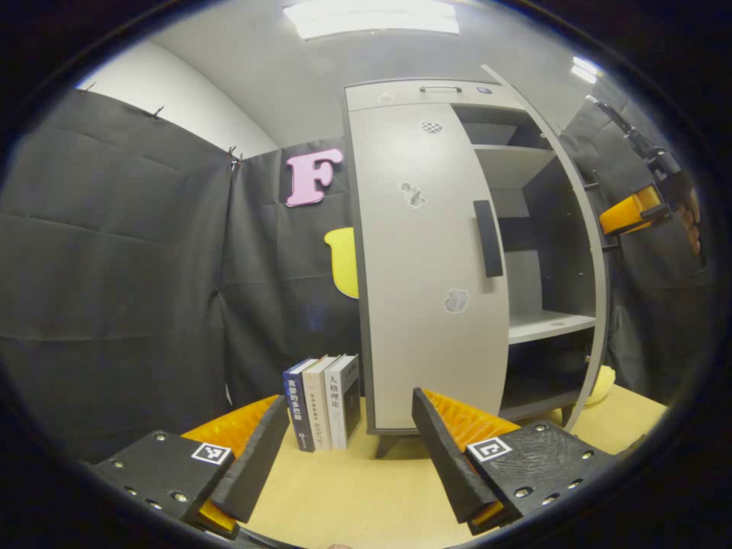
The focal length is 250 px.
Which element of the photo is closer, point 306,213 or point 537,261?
point 537,261

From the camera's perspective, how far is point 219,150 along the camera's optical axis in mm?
1069

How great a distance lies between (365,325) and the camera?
1.517 feet

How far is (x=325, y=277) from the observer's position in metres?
1.12

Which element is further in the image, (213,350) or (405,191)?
(213,350)

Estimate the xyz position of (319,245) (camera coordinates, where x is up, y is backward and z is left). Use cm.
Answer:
(15.4, -112.7, 22.0)

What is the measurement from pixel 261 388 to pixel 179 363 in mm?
506

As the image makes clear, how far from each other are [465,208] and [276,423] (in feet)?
1.57

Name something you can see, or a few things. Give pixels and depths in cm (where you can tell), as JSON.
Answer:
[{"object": "black vertical handle", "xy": [488, 238], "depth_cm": 40.5}, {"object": "table", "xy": [348, 496]}]

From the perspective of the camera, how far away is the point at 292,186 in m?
1.17

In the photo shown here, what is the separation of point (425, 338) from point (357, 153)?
1.538 feet

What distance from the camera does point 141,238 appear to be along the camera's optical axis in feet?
2.09

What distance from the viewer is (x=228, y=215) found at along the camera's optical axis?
1.14 m

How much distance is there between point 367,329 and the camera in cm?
46.1

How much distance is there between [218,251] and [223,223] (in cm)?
18.5

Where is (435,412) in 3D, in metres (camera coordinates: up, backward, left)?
(-0.085, -0.110, -0.040)

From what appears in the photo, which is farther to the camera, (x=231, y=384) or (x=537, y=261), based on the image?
(x=231, y=384)

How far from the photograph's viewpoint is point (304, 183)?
1.17m
